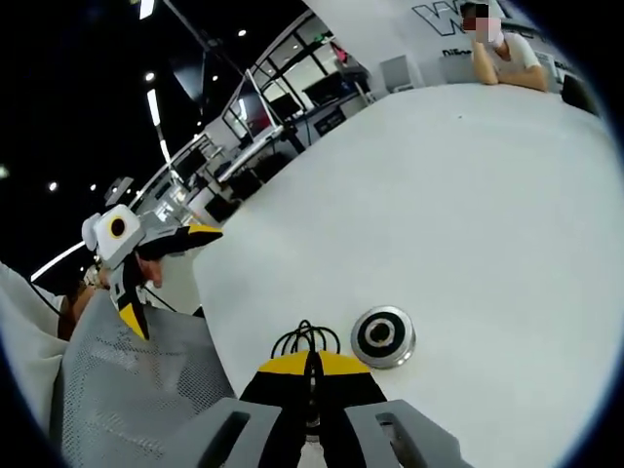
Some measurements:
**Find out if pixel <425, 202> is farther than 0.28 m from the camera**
nope

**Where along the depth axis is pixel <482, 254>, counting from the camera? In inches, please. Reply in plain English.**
The distance from the camera to pixel <482, 254> is 5.0 in.

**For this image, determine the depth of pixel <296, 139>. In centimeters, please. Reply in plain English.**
The distance between the lens and pixel <296, 139> is 71.0 cm.

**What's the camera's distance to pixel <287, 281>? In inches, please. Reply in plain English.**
The estimated depth of pixel <287, 281> from the camera is 9.2 in.

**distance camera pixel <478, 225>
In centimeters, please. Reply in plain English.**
Pixel <478, 225> has a depth from the camera of 14.4 cm.

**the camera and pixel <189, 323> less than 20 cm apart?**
nope

